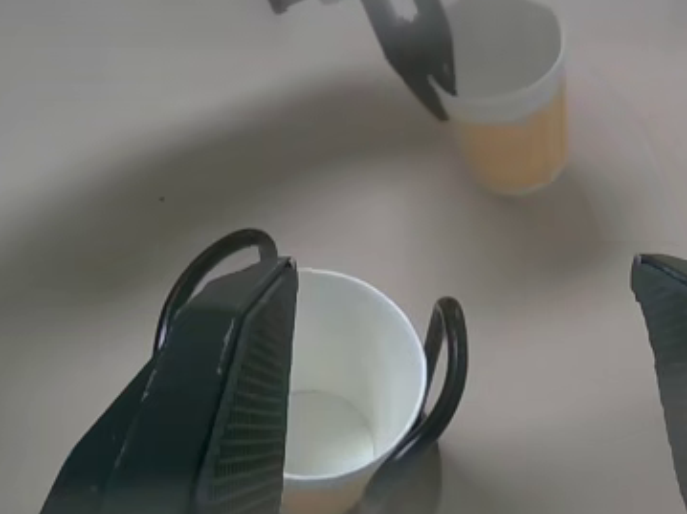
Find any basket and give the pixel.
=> I can't spot any basket.
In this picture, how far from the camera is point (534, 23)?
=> About 0.346 meters.
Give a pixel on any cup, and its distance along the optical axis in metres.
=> (509, 94), 0.328 meters
